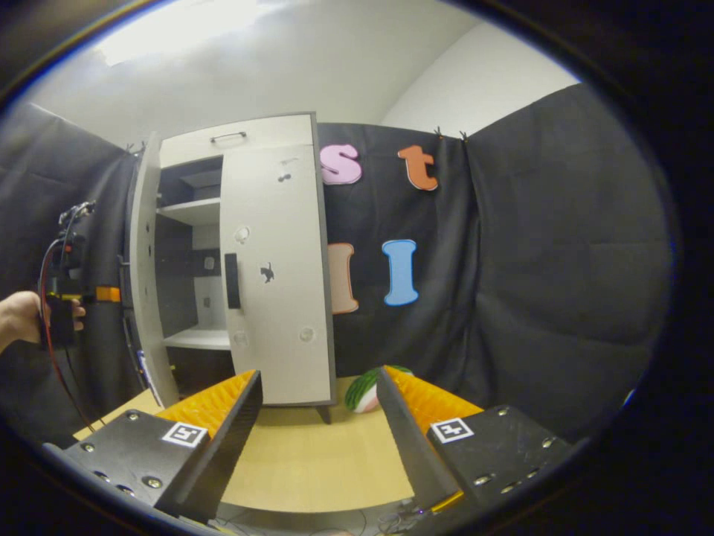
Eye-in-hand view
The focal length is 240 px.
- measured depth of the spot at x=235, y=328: 0.551m.
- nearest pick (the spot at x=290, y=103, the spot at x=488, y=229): The spot at x=488, y=229.
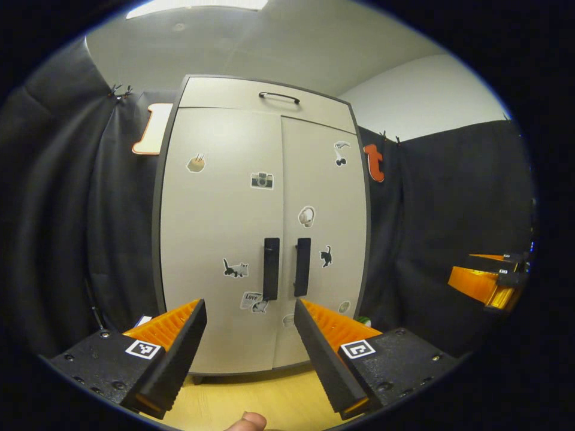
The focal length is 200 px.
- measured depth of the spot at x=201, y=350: 0.314m.
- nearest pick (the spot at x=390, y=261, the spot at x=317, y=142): The spot at x=317, y=142.
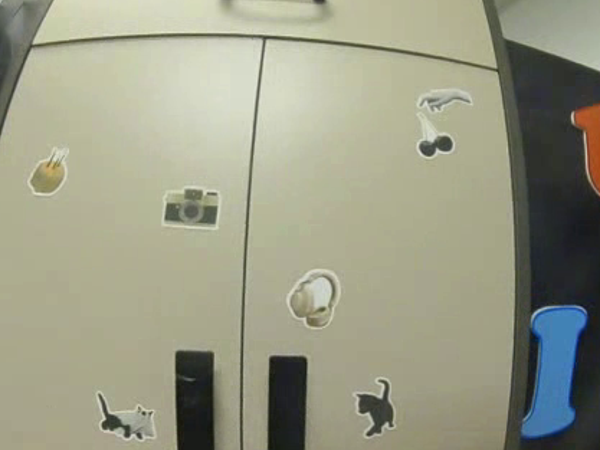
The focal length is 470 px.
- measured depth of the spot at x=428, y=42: 0.457m.
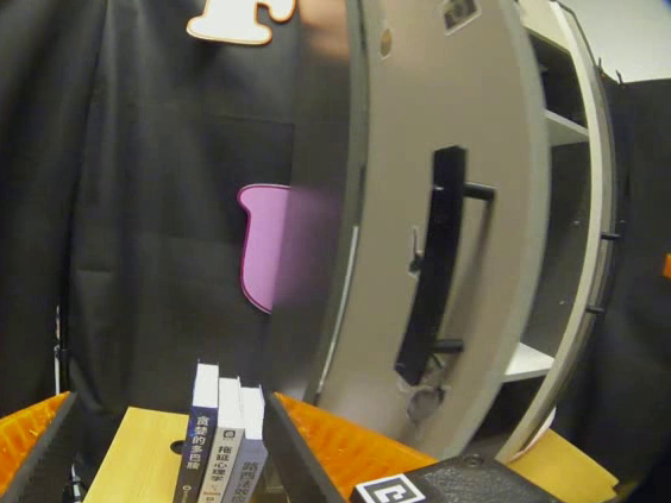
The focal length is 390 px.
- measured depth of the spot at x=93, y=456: 0.632m.
